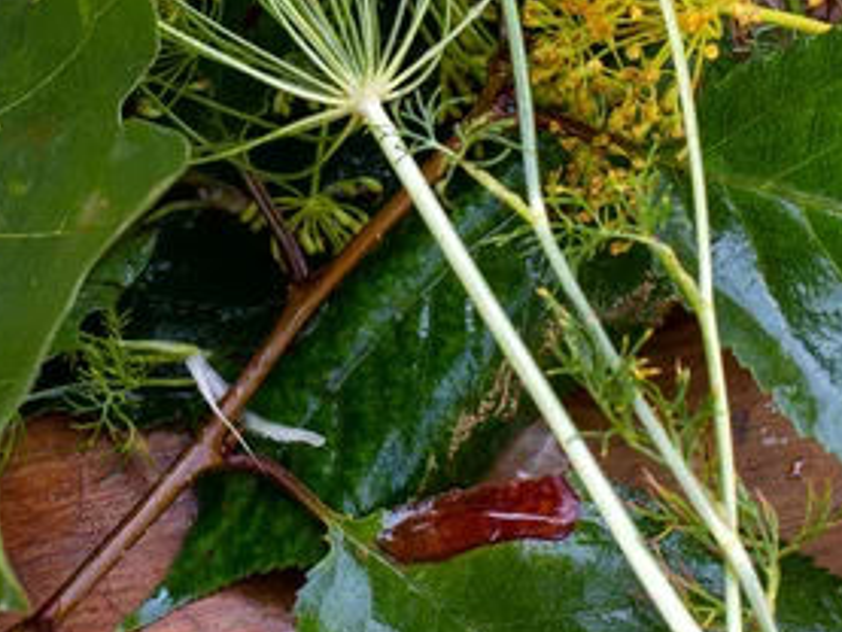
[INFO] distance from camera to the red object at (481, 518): 12.7 inches.
